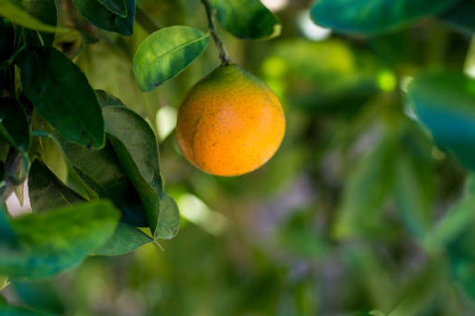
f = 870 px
Prompt: Could you estimate how far the fruit stem attachment near (211, 16) is from the camera?
[a] 57 centimeters
[b] 29 centimeters
Response: a

Prompt: Along the viewing direction, how far away is the orange near (230, 123)?
[a] 56 centimeters
[b] 160 centimeters
[c] 270 centimeters
[d] 94 centimeters
Response: a

Prompt: Find the distance between the green leaf near (51, 241) and the camera.
[a] 43 centimeters
[b] 21 centimeters
[c] 10 centimeters
Response: a

Prompt: Determine the distance from the green leaf near (51, 241) to the fruit stem attachment near (211, 16).
[a] 48 centimeters
[b] 72 centimeters
[c] 31 centimeters
[d] 21 centimeters
Response: d

Prompt: Along the viewing direction, how far away is the sunlit leaf near (239, 7)?
[a] 129 centimeters
[b] 58 centimeters
[c] 86 centimeters
Response: b

